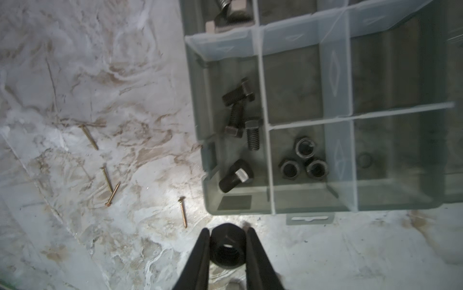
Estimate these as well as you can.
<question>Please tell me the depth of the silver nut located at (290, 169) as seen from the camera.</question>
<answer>About 0.183 meters.</answer>
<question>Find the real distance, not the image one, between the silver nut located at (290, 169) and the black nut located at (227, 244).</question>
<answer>About 0.120 meters.</answer>
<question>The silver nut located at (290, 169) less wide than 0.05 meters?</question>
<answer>Yes.</answer>
